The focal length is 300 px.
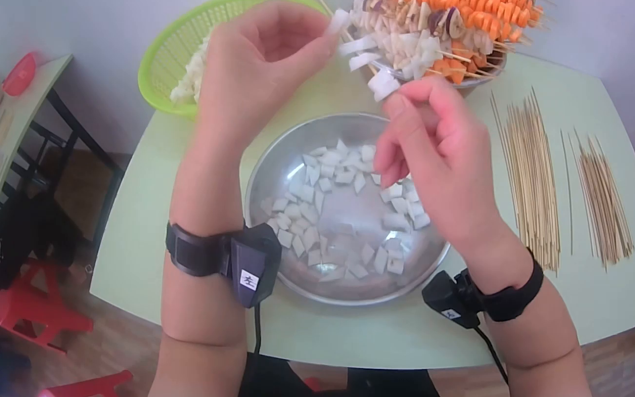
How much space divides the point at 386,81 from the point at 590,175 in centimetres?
46.1

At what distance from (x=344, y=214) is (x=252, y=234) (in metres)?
0.18

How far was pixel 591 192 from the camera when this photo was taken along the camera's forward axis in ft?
1.15

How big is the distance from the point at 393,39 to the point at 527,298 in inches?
12.90

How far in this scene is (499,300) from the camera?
0.21m

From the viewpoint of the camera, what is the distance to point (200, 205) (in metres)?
0.20

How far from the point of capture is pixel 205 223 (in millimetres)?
204

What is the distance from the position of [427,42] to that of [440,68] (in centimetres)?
4.1

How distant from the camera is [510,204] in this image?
0.37 m

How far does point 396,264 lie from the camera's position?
33.7 cm

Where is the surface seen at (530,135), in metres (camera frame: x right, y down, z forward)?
(0.353, -0.099, 0.403)

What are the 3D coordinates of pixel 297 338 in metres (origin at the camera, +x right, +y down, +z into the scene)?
(-0.029, 0.173, 0.344)

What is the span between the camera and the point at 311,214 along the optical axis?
0.38m

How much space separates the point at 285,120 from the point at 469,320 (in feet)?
1.16

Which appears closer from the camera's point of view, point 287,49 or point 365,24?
point 287,49

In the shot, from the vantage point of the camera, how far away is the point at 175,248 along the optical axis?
0.21 metres

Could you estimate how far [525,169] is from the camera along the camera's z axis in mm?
379

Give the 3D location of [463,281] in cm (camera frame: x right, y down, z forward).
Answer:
(13.0, 7.9, 24.5)

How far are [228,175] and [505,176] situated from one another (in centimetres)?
38.7
